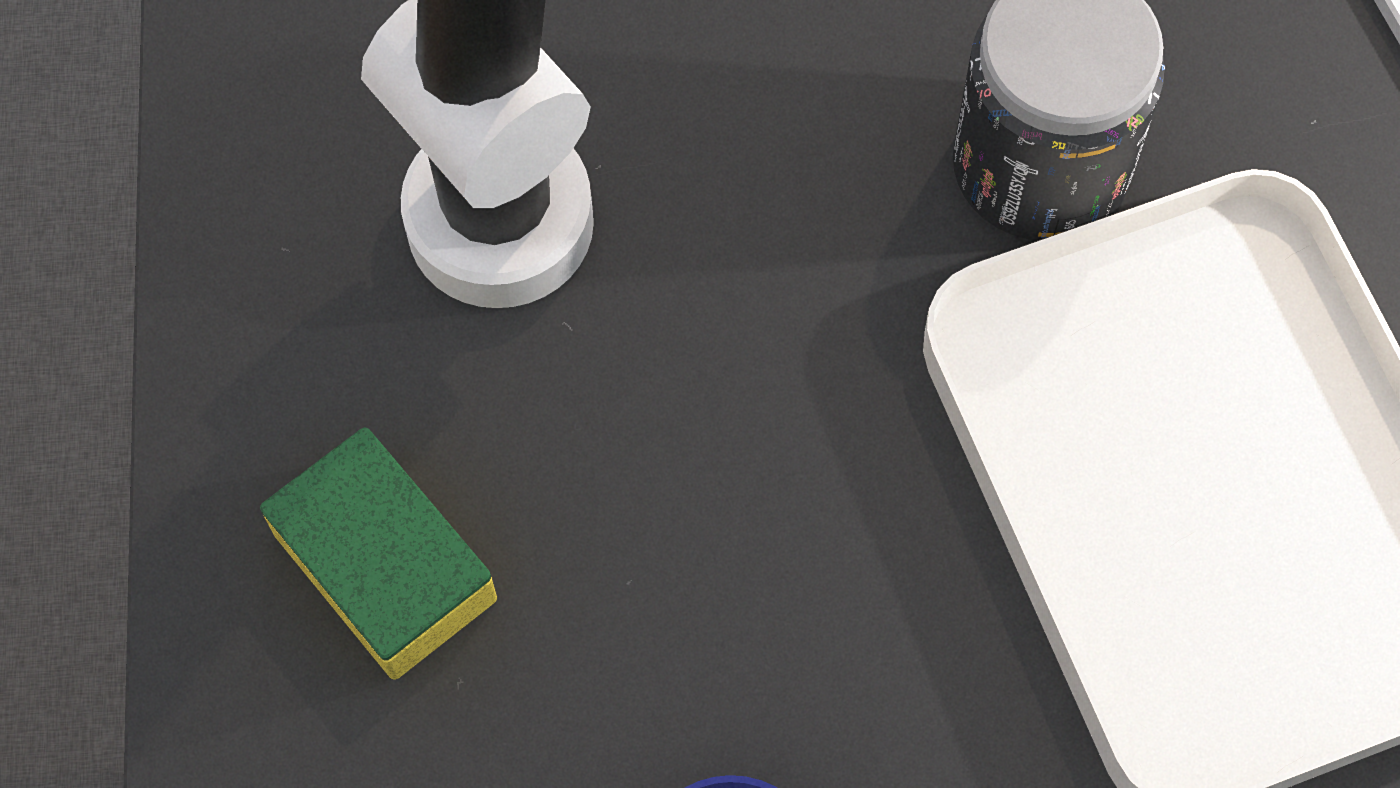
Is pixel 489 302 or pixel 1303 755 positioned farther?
pixel 489 302

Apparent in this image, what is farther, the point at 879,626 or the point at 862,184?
the point at 862,184

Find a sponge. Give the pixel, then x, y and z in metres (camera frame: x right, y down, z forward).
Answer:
(379, 552), at (-0.145, 0.072, 1.107)

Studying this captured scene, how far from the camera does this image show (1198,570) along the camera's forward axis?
1138 millimetres

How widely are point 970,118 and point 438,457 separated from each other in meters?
0.298

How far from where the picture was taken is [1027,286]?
1193 mm

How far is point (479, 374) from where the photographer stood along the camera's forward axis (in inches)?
46.51

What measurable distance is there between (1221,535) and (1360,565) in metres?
0.065

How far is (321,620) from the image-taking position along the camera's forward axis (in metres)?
1.136

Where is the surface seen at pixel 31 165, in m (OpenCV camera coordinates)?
(-0.583, -0.199, 2.138)

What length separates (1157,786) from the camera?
110.0 centimetres

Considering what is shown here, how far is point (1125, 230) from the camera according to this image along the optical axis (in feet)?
3.930

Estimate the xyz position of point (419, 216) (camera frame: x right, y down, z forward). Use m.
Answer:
(-0.134, -0.085, 1.174)

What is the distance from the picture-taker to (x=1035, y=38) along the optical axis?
3.640ft

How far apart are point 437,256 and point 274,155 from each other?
4.71 inches

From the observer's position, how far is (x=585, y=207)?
1178 millimetres

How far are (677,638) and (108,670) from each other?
0.961 m
